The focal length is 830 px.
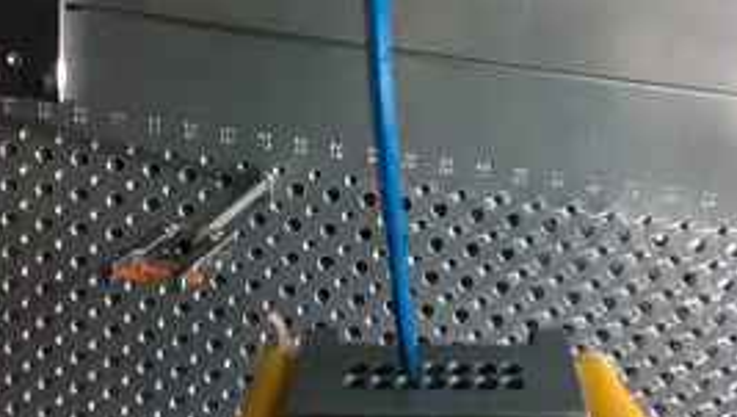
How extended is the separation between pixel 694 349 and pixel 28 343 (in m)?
0.387

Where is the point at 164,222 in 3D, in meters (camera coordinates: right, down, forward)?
(-0.114, 0.008, 0.474)

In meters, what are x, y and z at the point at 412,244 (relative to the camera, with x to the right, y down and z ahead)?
(0.025, 0.020, 0.460)

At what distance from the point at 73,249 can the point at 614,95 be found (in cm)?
31.2

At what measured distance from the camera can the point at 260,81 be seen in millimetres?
449

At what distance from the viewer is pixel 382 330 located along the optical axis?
1.554ft

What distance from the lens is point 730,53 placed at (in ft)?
1.358

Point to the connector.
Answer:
(434, 393)

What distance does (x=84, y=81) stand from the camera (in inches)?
18.19

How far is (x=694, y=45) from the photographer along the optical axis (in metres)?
0.415

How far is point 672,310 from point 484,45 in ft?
0.586

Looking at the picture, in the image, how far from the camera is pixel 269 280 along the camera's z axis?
0.476m

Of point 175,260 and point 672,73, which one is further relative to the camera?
point 672,73

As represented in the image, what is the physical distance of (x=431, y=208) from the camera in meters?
0.454

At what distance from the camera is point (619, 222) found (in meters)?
0.442

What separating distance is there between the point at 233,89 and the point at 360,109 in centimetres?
6.8

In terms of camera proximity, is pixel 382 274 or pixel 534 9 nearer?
pixel 534 9
